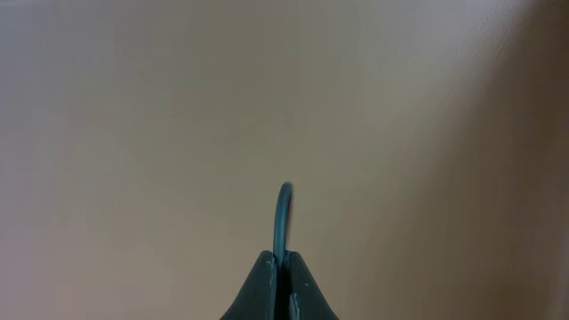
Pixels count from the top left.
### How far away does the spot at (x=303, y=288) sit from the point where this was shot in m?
0.067m

